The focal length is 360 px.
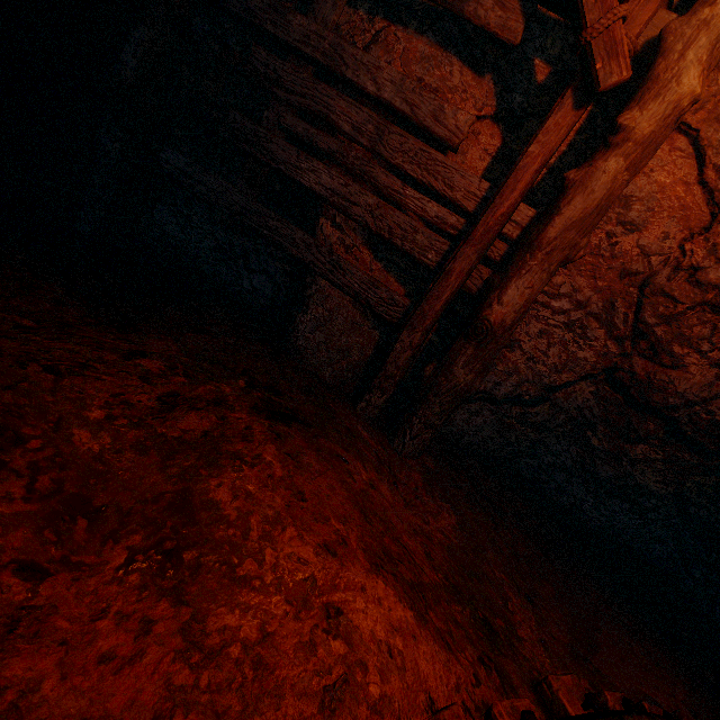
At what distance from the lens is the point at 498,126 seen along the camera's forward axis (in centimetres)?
287

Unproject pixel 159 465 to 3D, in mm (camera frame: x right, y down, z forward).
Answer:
(-863, 452, 1547)

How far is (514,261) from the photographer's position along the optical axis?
250cm

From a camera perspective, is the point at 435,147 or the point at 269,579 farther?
the point at 435,147

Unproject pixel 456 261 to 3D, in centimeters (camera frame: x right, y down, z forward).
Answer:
(69, -71, 260)

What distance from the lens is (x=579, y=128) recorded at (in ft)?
9.09

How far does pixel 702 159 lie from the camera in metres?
2.63

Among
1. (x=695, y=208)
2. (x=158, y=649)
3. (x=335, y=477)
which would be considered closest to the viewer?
(x=158, y=649)

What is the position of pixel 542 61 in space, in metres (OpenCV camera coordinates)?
(1.38, -2.25, 2.71)

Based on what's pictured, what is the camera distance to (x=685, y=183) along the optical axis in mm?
2697

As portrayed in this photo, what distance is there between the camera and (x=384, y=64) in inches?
103

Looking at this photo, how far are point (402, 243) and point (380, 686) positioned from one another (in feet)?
8.63

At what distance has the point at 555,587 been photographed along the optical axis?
2.61m

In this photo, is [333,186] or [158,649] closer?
[158,649]

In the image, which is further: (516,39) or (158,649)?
(516,39)

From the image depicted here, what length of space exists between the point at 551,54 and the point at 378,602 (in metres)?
3.74

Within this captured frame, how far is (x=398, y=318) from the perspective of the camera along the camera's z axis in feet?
9.80

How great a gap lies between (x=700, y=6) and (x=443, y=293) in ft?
6.82

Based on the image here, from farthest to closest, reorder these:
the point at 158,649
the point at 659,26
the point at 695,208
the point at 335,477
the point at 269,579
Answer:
the point at 695,208 > the point at 659,26 > the point at 335,477 > the point at 269,579 > the point at 158,649

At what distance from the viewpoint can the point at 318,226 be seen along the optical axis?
3.16 meters

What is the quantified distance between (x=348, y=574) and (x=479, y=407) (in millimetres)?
2504

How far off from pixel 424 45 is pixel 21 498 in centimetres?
364

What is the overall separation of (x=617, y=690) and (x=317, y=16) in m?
4.86
